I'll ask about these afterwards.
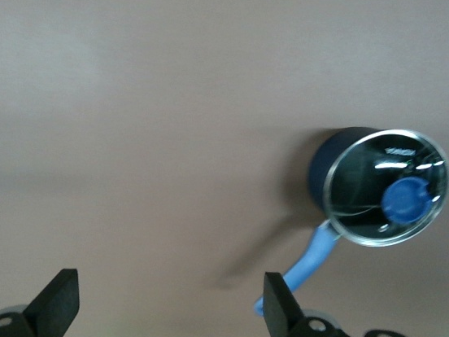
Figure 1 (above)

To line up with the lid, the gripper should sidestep right.
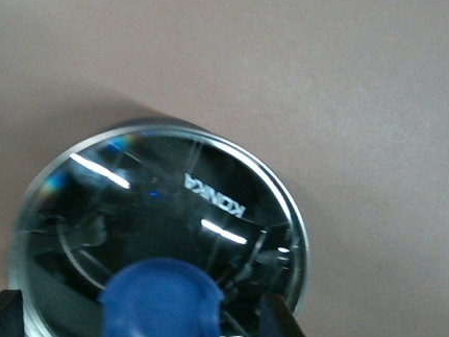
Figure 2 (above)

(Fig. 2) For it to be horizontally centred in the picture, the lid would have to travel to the right.
